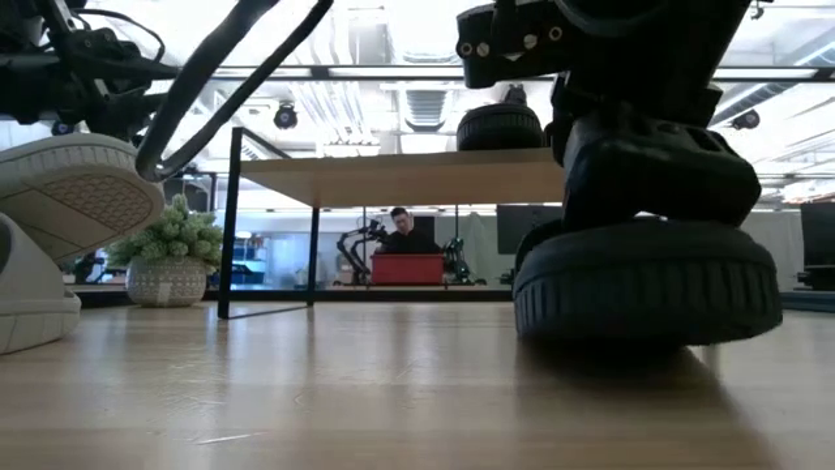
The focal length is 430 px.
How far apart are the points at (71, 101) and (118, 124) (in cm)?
4.8
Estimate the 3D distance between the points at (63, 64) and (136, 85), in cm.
8.7
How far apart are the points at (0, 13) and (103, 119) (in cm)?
13.6
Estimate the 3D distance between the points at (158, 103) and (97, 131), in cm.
6.6
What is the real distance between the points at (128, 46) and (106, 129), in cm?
11.0
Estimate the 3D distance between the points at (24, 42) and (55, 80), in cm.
9.6
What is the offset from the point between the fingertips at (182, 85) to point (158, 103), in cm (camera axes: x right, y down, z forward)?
-2.0, 1.6, -0.1
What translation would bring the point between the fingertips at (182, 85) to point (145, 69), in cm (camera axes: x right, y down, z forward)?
-2.1, -0.7, -1.7
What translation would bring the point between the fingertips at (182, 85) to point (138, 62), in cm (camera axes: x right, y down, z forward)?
-3.2, -1.7, -0.9
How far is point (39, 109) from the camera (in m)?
0.367
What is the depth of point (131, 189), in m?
0.411
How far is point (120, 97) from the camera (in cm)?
42.5
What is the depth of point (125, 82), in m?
0.427
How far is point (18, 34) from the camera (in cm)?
38.5
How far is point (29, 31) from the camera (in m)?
0.392
